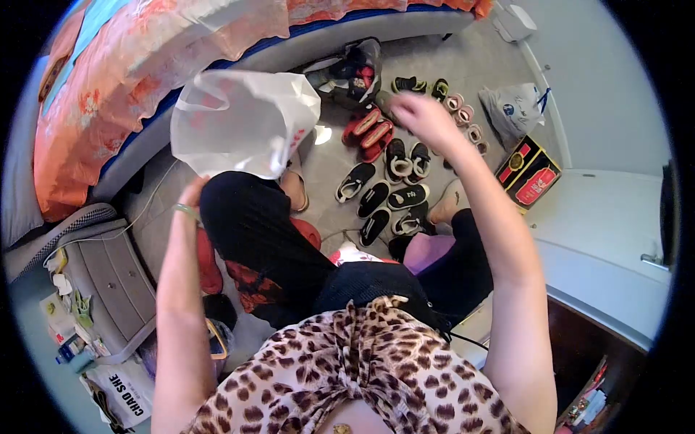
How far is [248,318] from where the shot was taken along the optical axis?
85.3cm

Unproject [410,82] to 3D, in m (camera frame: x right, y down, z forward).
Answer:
(0.287, -0.532, 0.740)

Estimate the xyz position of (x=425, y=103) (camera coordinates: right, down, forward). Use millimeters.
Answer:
(137, -177, 297)

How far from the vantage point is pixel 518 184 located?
74.3 centimetres

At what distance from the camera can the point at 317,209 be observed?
820 mm

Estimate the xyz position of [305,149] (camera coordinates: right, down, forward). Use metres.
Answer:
(-0.121, -0.243, 0.787)

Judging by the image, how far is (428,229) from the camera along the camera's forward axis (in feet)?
2.822

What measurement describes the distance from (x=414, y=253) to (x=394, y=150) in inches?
15.19

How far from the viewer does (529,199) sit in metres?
0.763

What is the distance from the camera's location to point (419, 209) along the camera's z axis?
2.736ft

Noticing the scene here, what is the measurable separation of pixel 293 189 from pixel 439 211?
1.754ft

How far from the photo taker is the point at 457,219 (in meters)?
0.632

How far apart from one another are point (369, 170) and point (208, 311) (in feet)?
3.656

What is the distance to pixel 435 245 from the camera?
0.823 meters

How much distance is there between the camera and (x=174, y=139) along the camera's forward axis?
44.1 centimetres
